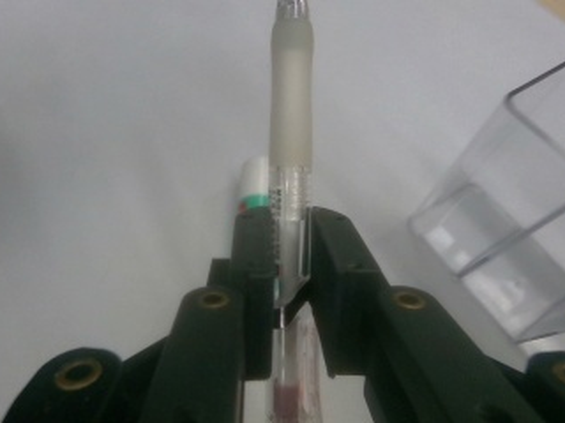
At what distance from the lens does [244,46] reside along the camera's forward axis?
0.978ft

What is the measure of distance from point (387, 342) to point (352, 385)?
0.14 meters

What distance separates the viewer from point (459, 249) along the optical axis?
0.673 feet

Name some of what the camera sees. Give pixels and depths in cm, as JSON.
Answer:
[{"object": "pen", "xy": [290, 150], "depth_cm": 8.5}]

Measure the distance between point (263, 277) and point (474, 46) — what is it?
324 mm

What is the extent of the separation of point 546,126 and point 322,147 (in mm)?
121

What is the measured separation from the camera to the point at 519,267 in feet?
0.58

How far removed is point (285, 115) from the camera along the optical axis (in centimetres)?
8.6

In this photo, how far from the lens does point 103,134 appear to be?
0.819 ft

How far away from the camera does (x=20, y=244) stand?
0.21 m

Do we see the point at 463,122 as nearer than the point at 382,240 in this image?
No

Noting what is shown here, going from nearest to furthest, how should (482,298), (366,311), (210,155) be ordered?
(366,311)
(482,298)
(210,155)

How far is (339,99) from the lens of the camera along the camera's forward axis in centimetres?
27.9

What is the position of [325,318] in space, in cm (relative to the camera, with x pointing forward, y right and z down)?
(7.8, 0.9, 2.1)

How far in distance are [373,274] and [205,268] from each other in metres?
0.15

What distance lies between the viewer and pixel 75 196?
22.7 centimetres

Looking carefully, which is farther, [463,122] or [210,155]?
[463,122]

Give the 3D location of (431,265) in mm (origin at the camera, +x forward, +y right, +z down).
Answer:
(225, 84, 31)
